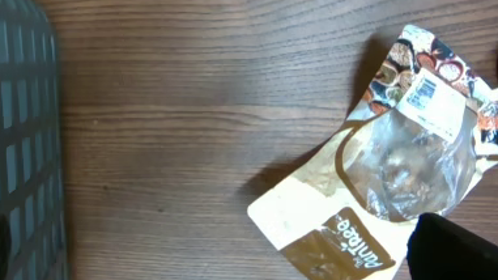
Question: Measure the width of the white label at pixel (433,105) from the image. [cm] Tell me briefly.
Answer: Best guess: 4.9 cm.

Question: In this picture, how far from the camera is the white label at pixel (433,105), in cm? Tell me briefly.
Answer: Estimated at 31.9 cm.

